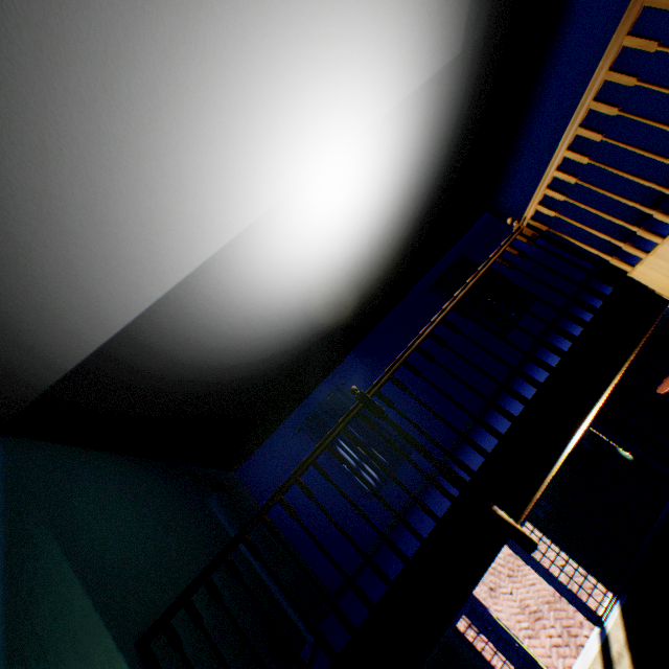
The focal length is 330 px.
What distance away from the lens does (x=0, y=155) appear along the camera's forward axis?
192 cm

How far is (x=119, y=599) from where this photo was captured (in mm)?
2564

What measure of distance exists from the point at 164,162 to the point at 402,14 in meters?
2.90

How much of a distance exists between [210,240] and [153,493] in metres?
3.18

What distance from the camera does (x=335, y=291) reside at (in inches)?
232

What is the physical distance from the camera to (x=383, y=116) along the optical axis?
4.10 m

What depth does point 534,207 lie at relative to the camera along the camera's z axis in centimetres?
325

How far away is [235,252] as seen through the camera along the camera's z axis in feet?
12.0

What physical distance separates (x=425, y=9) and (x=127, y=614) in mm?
6226

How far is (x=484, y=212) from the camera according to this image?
9.73 meters

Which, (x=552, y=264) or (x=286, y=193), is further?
(x=552, y=264)

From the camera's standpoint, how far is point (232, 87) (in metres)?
2.62

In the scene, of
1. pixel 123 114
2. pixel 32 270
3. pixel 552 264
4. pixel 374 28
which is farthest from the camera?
pixel 552 264

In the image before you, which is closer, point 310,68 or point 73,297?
point 73,297

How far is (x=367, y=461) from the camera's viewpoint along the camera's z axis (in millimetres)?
7023

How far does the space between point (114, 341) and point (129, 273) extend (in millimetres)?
745

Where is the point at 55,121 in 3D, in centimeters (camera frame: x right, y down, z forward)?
(-167, -128, 201)

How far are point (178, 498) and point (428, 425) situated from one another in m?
5.12

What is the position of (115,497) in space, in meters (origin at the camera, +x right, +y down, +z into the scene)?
(-2.30, 1.71, 3.51)

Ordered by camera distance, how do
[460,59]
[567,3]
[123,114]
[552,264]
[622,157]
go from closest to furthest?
[123,114], [460,59], [567,3], [622,157], [552,264]

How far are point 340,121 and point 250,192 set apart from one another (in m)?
1.31

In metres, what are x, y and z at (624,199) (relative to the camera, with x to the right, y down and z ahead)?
(2.32, -1.08, 2.68)

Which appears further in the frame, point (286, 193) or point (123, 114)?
point (286, 193)
